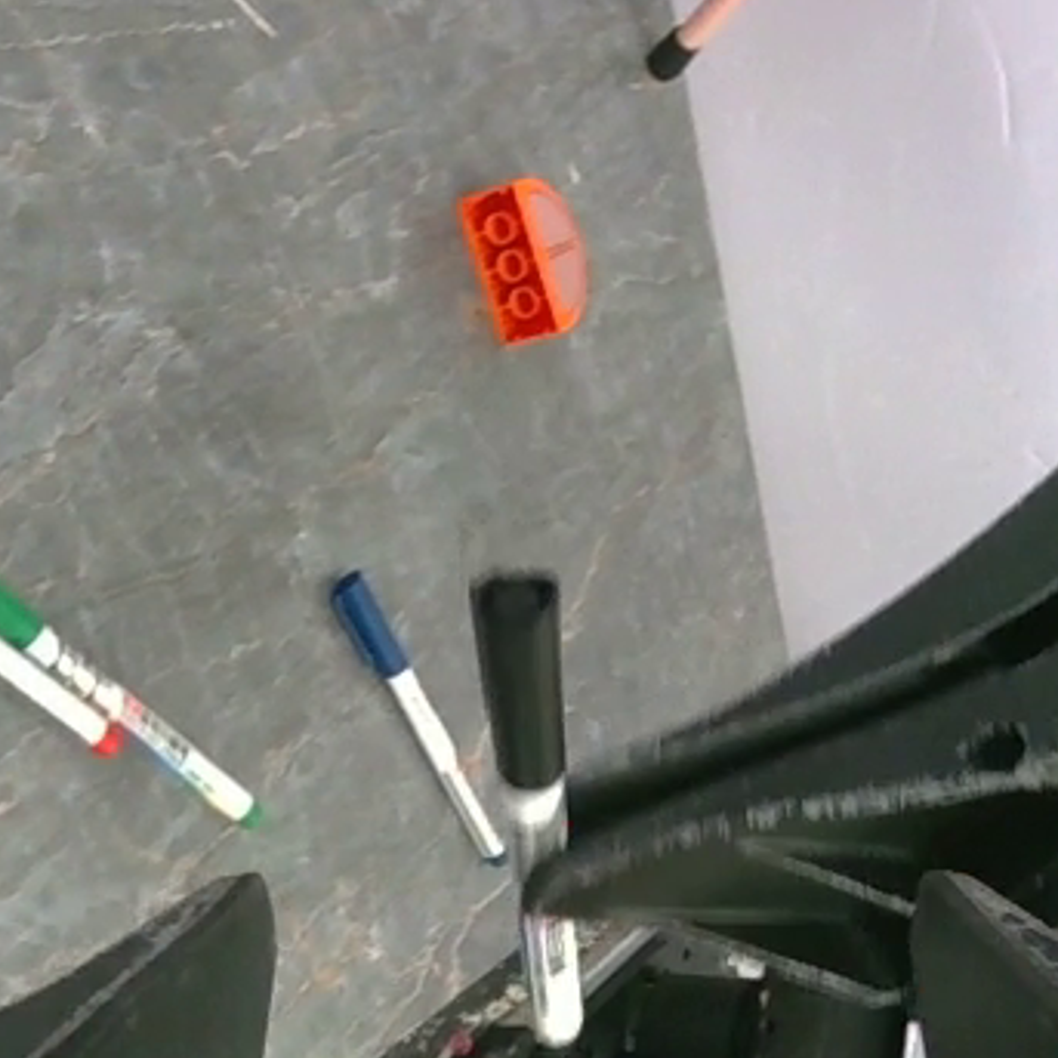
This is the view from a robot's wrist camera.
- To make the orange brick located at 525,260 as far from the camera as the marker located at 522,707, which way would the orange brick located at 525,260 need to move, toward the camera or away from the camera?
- Toward the camera
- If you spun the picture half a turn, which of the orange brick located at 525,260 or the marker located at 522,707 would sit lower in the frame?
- The orange brick
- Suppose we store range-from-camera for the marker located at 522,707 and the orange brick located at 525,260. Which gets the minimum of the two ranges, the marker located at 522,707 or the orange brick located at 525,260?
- The marker
